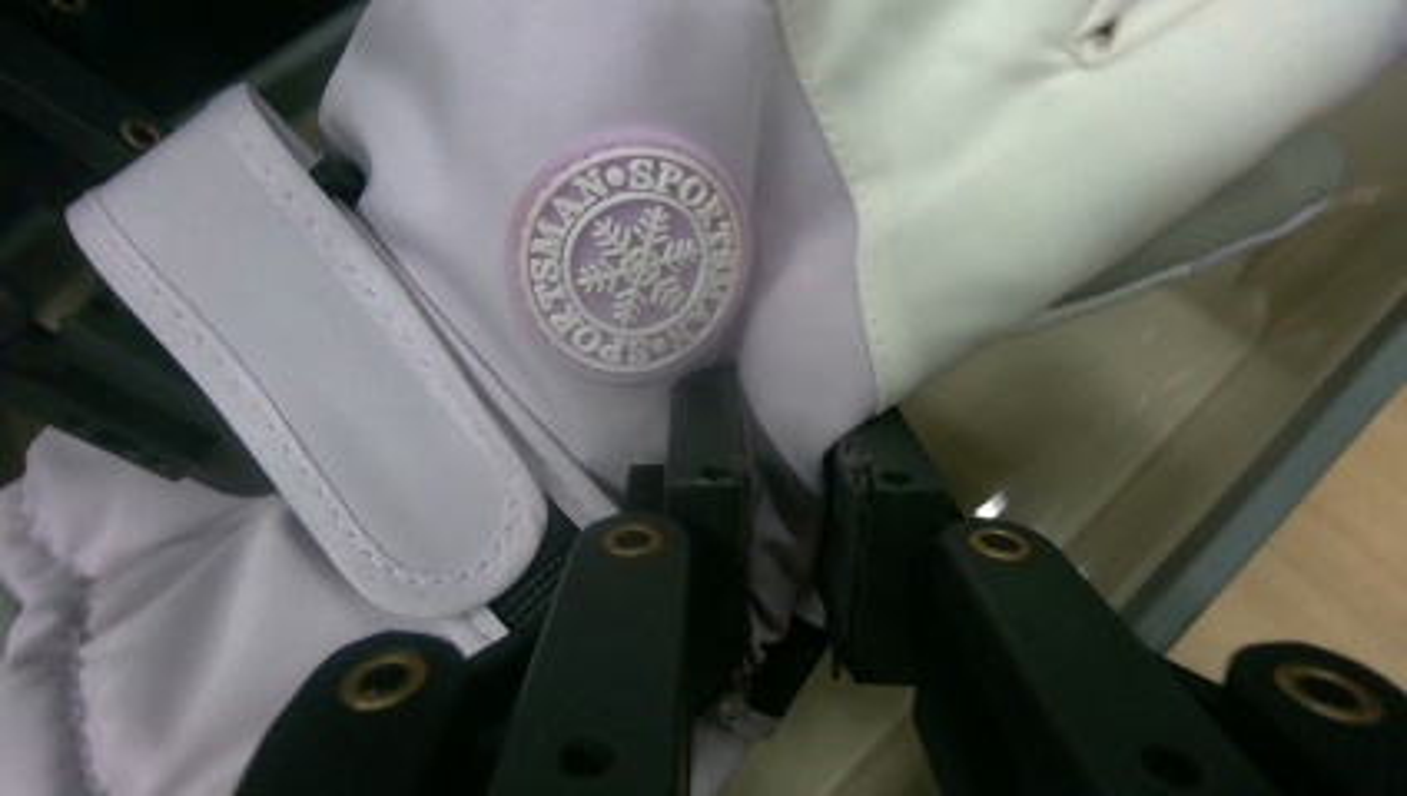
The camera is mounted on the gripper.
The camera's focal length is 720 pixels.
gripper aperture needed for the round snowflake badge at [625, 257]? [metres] 0.024
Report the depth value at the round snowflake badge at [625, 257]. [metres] 0.079
